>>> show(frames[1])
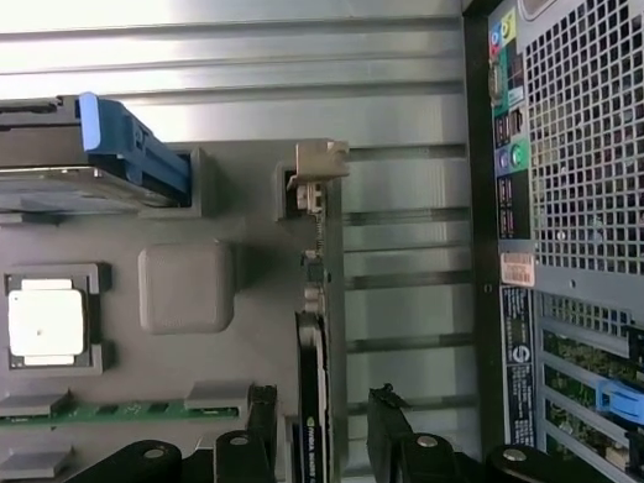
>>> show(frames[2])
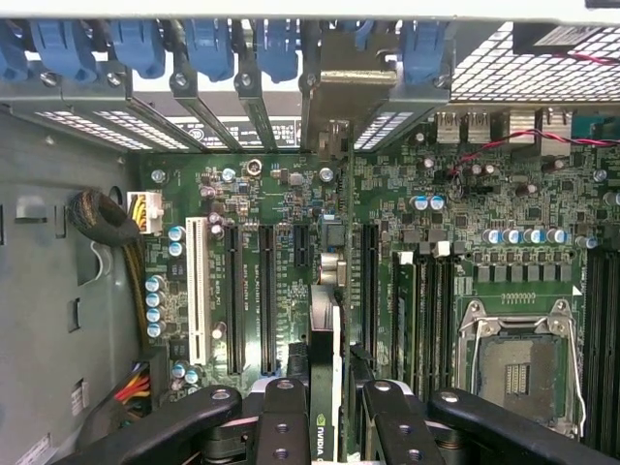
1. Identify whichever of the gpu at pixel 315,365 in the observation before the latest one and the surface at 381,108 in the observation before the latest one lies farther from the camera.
the surface at 381,108 in the observation before the latest one
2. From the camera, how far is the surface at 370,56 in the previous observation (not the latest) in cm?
30.4 cm
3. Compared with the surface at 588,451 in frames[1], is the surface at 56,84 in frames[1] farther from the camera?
yes
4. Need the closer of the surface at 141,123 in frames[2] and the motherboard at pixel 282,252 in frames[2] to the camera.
the surface at 141,123 in frames[2]
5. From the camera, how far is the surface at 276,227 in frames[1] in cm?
29.5 cm
